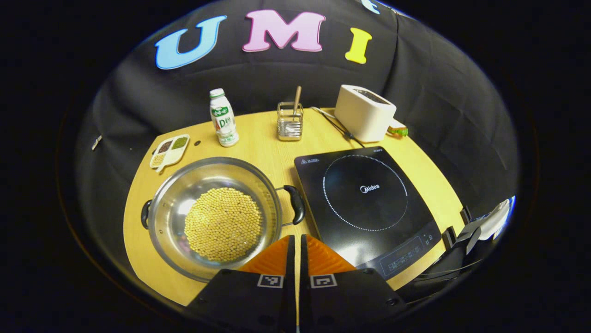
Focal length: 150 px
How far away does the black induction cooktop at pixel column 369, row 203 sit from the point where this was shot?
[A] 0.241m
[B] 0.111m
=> A
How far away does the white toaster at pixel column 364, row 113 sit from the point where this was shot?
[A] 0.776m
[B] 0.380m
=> B
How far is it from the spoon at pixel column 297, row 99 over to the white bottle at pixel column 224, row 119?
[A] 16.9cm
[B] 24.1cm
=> B
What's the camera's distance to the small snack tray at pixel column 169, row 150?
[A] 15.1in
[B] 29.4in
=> A
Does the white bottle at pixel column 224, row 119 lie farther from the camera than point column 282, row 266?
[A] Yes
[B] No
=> A
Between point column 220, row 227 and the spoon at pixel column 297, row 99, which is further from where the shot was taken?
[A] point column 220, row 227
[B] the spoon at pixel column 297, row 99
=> B
